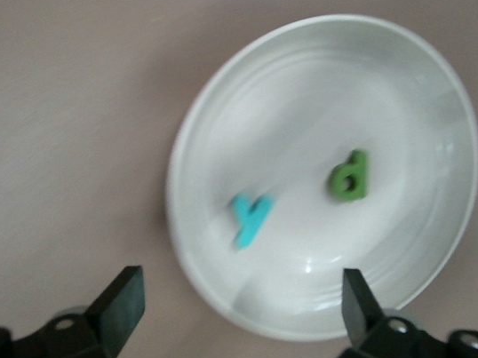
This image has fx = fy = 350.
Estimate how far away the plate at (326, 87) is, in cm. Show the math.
Actual span ≈ 19.7 cm
Opposite edges: (175, 247), (470, 104)
Apparent span = √((470 − 175)² + (247 − 104)²) = 328 px
Distance = focal length × actual span ÷ apparent span = 350 × 19.7 ÷ 328 = 21.0 cm
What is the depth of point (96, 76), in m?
0.183
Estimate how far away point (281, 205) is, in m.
0.219
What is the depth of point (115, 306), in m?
0.122
